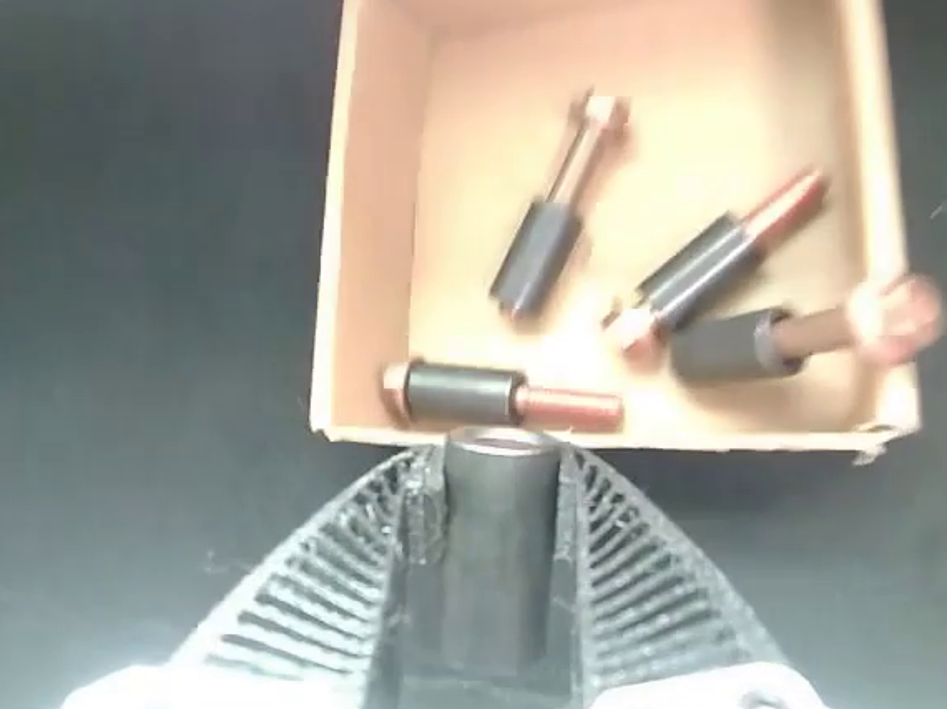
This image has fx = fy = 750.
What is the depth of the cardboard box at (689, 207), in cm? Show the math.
Actual span ≈ 15.4 cm
Edge pixels: (328, 207), (899, 207)
Apparent span = 899 - 328 = 571 px
Distance = focal length · actual span / apparent span = 750 · 15.4 / 571 = 20.2 cm
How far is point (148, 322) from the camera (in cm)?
29.7
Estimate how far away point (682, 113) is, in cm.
22.9
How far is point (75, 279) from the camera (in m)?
0.315
